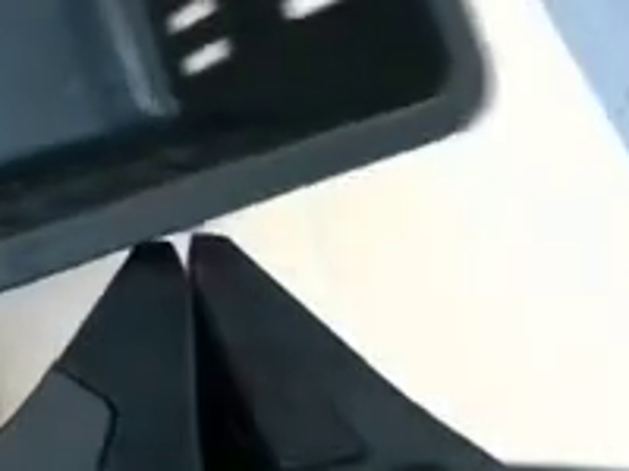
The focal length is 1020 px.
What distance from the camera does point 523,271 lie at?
20.6 centimetres

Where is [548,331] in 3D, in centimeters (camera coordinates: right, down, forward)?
(4.1, 1.7, 20.7)

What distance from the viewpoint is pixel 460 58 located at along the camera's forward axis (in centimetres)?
13.8

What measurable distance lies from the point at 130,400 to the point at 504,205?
0.14m

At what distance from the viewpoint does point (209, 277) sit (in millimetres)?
95

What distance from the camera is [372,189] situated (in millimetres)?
192

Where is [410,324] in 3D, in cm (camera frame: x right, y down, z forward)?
(1.6, 1.5, 19.2)

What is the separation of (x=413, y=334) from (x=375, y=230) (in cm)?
1.9

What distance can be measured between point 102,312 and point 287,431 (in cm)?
2.2

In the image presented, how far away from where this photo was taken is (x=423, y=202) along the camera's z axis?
0.646ft

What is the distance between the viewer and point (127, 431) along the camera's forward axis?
0.216 feet

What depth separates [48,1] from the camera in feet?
0.53

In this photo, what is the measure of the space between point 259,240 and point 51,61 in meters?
0.05

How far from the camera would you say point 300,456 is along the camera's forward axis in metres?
0.07

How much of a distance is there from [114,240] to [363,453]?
48mm

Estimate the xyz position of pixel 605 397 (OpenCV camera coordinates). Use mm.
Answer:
(52, 29, 212)

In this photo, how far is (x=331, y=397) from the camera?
0.242ft
